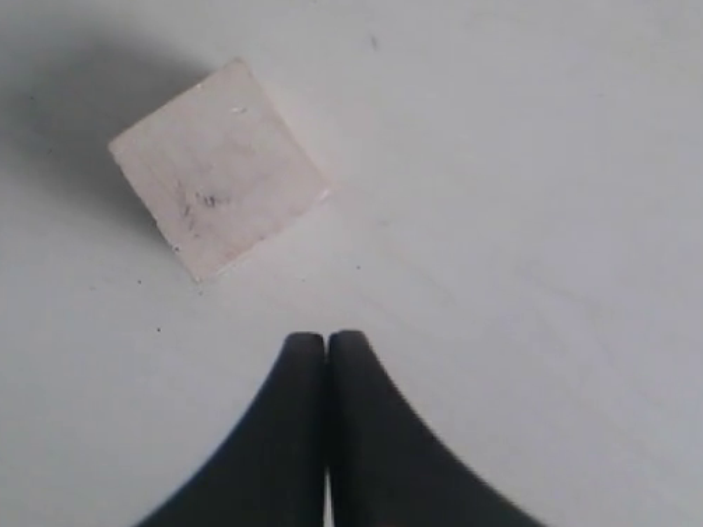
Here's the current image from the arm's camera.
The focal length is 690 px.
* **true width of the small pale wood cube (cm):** 3.7
